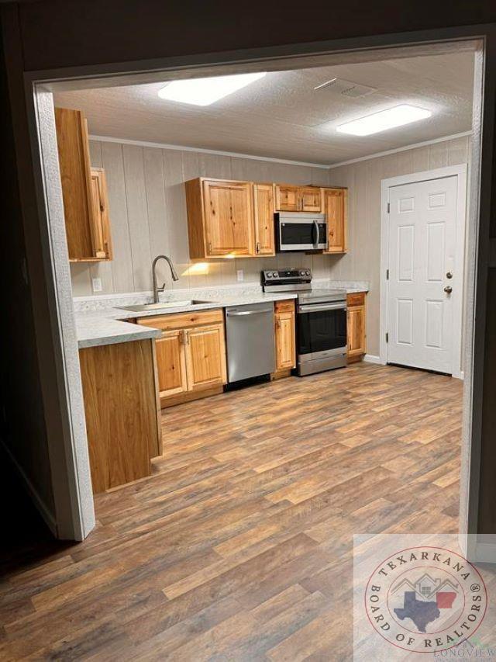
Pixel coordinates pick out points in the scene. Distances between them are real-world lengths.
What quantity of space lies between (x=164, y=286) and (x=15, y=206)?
250 cm

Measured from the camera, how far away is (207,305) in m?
4.14

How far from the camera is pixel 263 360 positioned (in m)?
4.58

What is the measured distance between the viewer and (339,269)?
5750 millimetres

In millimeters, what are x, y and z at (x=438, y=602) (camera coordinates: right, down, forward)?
(707, 1008, 1641)

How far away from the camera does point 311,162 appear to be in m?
5.45

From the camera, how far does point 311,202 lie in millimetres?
5211

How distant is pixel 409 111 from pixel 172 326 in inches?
106

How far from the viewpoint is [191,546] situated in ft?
6.64

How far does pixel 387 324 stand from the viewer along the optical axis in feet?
17.2

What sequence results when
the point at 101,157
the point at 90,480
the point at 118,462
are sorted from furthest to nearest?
1. the point at 101,157
2. the point at 118,462
3. the point at 90,480

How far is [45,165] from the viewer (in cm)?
187

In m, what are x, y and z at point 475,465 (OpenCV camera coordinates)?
(0.93, 0.55, 1.80)

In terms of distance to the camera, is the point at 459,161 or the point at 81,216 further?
the point at 459,161

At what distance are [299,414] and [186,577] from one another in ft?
6.62

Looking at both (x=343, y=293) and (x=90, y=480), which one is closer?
(x=90, y=480)

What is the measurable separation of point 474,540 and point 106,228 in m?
3.36

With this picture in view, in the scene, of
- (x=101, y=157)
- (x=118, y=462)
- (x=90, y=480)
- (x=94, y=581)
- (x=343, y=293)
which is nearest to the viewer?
(x=94, y=581)

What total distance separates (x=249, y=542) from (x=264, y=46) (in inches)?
81.7

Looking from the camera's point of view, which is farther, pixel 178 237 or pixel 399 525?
pixel 178 237

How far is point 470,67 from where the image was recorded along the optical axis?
2799mm

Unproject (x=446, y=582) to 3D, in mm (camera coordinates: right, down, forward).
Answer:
(779, 984, 1730)

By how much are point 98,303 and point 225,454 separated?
6.58 feet
